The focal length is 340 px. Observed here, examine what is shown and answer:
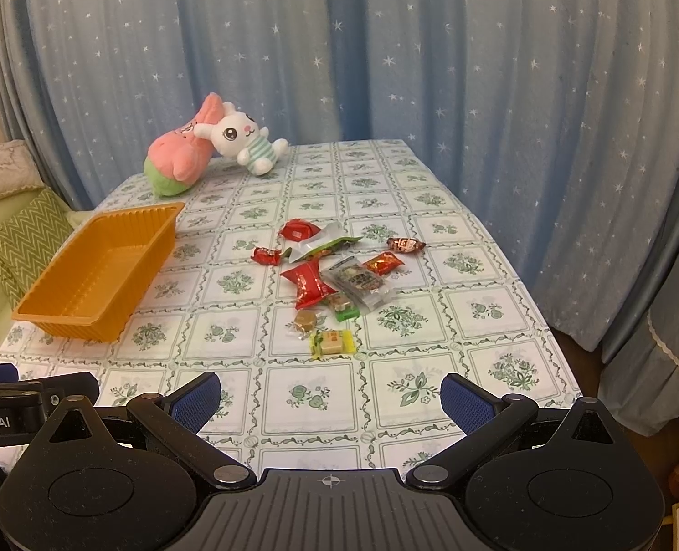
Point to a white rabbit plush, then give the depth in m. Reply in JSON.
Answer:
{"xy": [245, 141], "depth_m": 0.649}

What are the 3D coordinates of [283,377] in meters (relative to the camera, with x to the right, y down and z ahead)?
(-0.054, 0.098, 0.315)

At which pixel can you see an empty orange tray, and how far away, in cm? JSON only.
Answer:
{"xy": [99, 275], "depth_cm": 47.1}

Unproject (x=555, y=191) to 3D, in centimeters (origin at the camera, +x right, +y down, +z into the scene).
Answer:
(65.4, -26.2, 86.0)

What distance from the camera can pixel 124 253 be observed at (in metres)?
0.51

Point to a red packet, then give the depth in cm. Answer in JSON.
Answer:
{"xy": [310, 283], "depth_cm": 38.1}

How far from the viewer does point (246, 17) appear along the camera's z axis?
2.328 ft

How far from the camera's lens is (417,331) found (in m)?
0.35

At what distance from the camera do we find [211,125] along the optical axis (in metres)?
0.62

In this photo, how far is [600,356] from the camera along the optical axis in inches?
43.28

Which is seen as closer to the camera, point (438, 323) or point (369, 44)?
point (438, 323)

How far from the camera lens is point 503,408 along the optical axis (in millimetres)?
84

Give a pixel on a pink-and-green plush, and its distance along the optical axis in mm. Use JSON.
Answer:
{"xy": [179, 159], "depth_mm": 591}

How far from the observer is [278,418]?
281 mm

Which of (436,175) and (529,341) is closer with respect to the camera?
(529,341)

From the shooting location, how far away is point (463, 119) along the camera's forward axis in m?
0.83

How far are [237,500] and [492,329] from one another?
348mm

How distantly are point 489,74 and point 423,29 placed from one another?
0.20 m

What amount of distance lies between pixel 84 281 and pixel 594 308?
5.034ft

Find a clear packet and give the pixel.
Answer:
(359,282)

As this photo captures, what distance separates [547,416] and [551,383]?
0.856 ft

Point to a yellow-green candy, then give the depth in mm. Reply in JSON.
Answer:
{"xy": [332, 342], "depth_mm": 333}

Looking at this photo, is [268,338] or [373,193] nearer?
[268,338]
